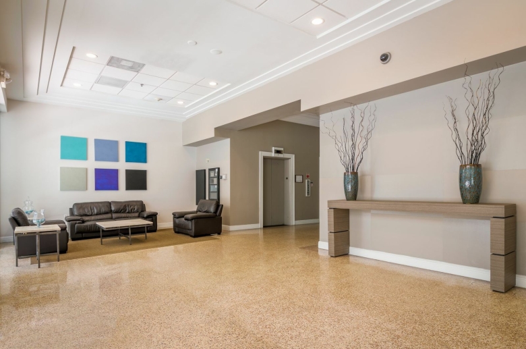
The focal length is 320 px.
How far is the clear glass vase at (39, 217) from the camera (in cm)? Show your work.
Edge pixels: (40, 209), (40, 226)
Physical size: about 27.2 cm
Size in pixels = 226 - 209 = 17 px
Depth = focal length * physical size / size in pixels = 320 * 27.2 / 17 = 512.0 cm
